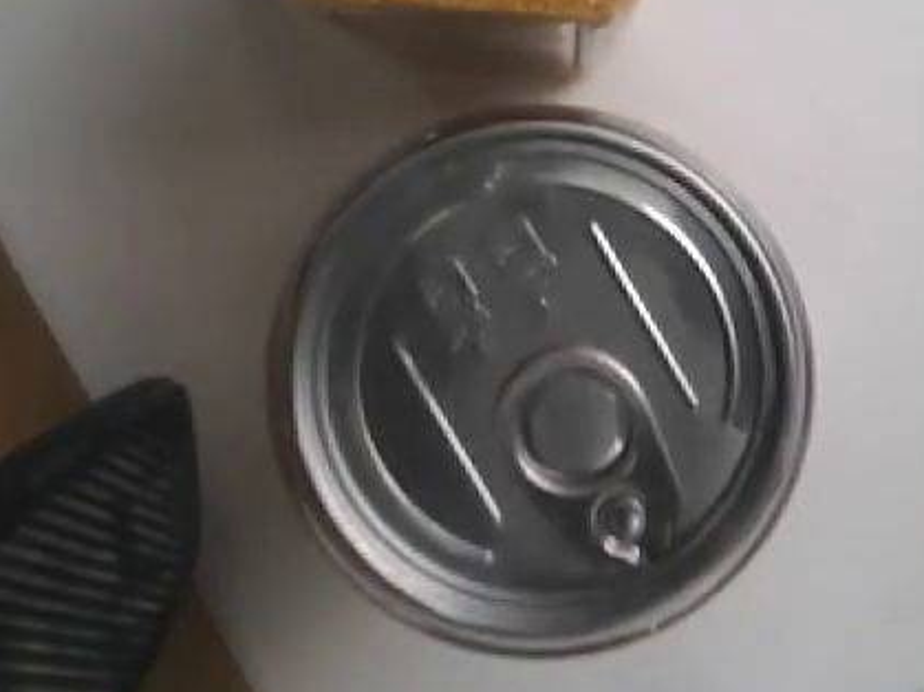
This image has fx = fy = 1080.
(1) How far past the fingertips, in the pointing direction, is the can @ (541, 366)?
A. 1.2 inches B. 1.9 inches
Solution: A.
